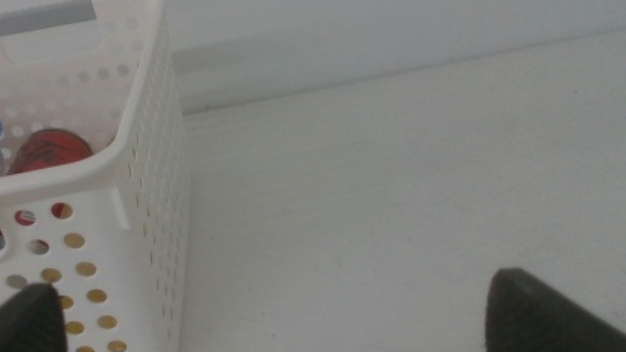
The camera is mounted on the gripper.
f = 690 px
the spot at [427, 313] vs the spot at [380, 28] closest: The spot at [427, 313].
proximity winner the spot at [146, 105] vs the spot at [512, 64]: The spot at [146, 105].
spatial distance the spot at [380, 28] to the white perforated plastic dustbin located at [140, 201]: 14.9 inches.
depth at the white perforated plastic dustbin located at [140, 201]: 12.0 inches.
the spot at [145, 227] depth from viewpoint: 12.4 inches.
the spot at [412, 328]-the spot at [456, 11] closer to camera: The spot at [412, 328].
